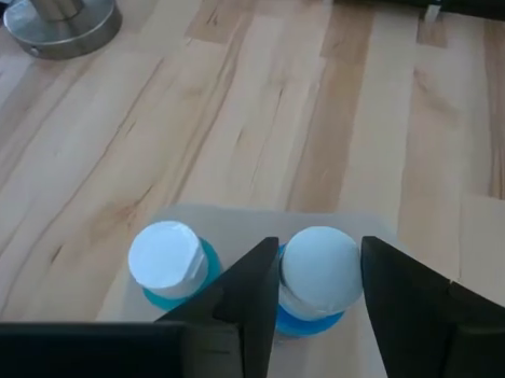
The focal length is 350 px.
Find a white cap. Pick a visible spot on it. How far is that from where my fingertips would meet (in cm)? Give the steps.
Where the fingertips would meet: pixel (326, 251), depth ≈ 11.0 cm
White cap: pixel (167, 261), depth ≈ 12.7 cm
Ahead = object depth - fingertip depth = 12.7 - 11.0 = 1.7 cm
Right of the fingertips ≈ -5.6 cm
Down from the fingertips ≈ 0.7 cm
Distance = √(ahead² + right² + down²) = √(1.7² + (-5.6)² + 0.7²) = 5.9 cm
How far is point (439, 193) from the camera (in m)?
0.261
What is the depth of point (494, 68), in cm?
32.6
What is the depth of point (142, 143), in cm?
27.5
